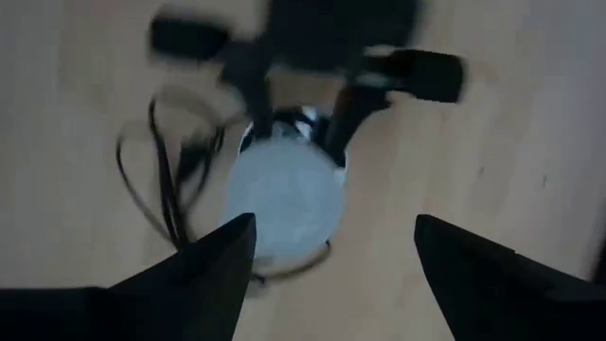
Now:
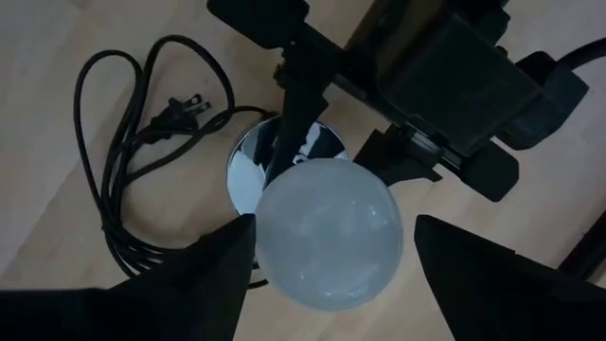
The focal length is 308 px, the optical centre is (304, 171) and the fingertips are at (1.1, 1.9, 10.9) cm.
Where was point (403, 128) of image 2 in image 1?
[351, 77]
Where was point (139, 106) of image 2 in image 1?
[164, 156]
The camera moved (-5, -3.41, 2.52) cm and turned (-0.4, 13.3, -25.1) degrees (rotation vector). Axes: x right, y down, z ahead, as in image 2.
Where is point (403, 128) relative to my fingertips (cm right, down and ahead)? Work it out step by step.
Same point in image 1: (351, 77)
Lens distortion: small
With the camera's turn undone = (351, 77) rotated by (0.4, -13.3, 25.1) degrees = (317, 90)
Disparity in x = 317 - 403 = -86 px
Pixels from centre = 317 - 304 = 13 px
Depth = (focal length * move right - pixels from centre * move ahead) / disparity = (308 * (-5) - 13 * 2.52) / (-86) = (-1540 - 32.76) / (-86) = -1572.76 / (-86) = 18.3 cm
Right of the camera = (x - centre x) * depth / focal length = (403 - 304) * 18.3 / 308 = 5.9 cm
Down from the camera = (y - centre y) * depth / focal length = (128 - 171) * 18.3 / 308 = -2.6 cm
From the fingertips = (right, down, depth) - fingertips = (5.9, -2.6, 18.3) - (1.1, 1.9, 10.9) = (4.8, -4.5, 7.4) cm
Between the fingers? no
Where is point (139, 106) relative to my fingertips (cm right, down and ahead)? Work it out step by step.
Same point in image 1: (164, 156)
Lens distortion: small
With the camera's turn undone = (164, 156) rotated by (0.4, -13.3, 25.1) degrees = (92, 68)
Disparity in x = 92 - 139 = -47 px
Pixels from centre = 92 - 304 = -212 px
Depth = (focal length * move right - pixels from centre * move ahead) / disparity = (308 * (-5) - (-212) * 2.52) / (-47) = (-1540 - (-534.24)) / (-47) = -1005.76 / (-47) = 21.4 cm
Right of the camera = (x - centre x) * depth / focal length = (139 - 304) * 21.4 / 308 = -11.5 cm
Down from the camera = (y - centre y) * depth / focal length = (106 - 171) * 21.4 / 308 = -4.5 cm
From the fingertips = (right, down, depth) - fingertips = (-11.5, -4.5, 21.4) - (1.1, 1.9, 10.9) = (-12.6, -6.4, 10.5) cm
Between the fingers? no
